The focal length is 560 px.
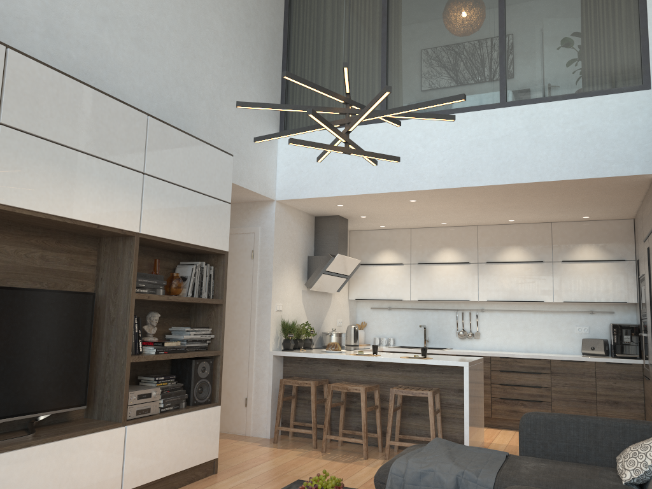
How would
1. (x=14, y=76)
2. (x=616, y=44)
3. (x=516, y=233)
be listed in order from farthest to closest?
(x=516, y=233), (x=616, y=44), (x=14, y=76)

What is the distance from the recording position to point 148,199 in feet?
12.0

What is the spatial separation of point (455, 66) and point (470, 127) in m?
0.65

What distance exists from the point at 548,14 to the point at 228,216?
336 centimetres

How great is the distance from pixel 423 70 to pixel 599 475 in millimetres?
3853

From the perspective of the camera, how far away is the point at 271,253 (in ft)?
19.1

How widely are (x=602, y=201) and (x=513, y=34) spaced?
6.02 ft

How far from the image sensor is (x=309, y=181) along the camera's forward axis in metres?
5.76

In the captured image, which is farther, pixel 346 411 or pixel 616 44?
pixel 346 411

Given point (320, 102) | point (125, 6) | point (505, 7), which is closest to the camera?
point (125, 6)

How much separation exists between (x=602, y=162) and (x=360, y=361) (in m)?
2.81

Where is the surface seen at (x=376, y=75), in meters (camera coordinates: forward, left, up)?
(5.66, -0.51, 1.69)

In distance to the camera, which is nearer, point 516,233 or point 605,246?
point 605,246

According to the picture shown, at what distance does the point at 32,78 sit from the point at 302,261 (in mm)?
3884

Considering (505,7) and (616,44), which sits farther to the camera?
(505,7)

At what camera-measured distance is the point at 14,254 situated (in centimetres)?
315

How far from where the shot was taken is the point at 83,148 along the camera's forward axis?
10.5 feet

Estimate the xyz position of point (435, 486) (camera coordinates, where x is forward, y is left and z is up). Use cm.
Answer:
(293, -57, -125)

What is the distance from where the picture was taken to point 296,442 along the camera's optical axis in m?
5.45

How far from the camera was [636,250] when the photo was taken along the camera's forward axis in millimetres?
6243

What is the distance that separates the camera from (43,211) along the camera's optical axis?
116 inches

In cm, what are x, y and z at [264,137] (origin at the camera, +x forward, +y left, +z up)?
(306, 33, 58)

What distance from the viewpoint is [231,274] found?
6.01m
